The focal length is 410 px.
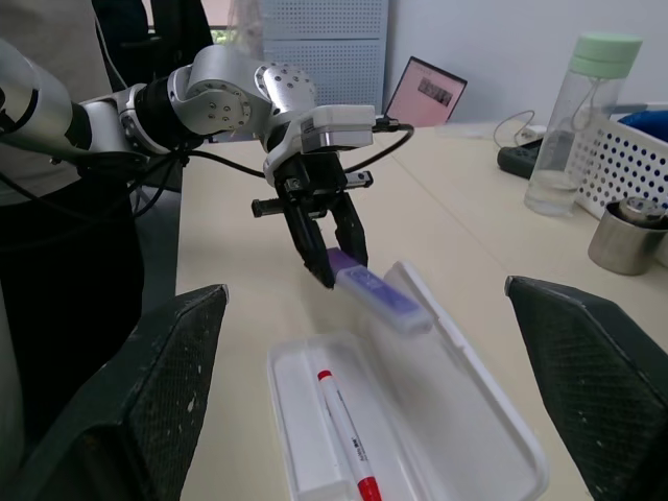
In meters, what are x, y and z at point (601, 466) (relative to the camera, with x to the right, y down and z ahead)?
(0.045, 0.036, 0.068)

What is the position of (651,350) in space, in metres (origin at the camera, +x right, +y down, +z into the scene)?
(0.050, 0.016, 0.064)

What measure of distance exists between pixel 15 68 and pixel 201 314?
316 millimetres

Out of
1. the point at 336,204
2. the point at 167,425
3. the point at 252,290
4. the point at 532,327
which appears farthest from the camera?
the point at 252,290

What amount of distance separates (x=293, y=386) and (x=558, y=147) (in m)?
0.489

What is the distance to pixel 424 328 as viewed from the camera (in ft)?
0.967

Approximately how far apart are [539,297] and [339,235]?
0.924ft

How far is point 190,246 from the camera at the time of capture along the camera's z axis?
0.513 m

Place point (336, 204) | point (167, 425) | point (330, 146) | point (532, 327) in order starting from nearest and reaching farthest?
point (167, 425) → point (532, 327) → point (330, 146) → point (336, 204)

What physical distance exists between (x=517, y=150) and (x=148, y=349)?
779 mm

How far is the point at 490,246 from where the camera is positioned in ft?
1.791

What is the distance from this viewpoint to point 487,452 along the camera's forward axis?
247mm

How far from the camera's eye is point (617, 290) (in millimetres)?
475

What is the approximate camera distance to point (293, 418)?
0.328 meters

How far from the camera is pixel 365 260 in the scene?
1.172ft

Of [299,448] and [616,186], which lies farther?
[616,186]

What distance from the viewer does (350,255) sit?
1.164 ft

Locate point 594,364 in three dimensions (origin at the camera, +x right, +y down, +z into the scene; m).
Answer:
(0.044, 0.019, 0.069)

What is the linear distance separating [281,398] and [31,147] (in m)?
0.293

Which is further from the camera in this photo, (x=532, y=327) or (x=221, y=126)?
(x=221, y=126)

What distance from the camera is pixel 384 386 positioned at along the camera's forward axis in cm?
35.0

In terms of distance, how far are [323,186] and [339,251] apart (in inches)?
2.41

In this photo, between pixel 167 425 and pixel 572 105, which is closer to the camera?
pixel 167 425
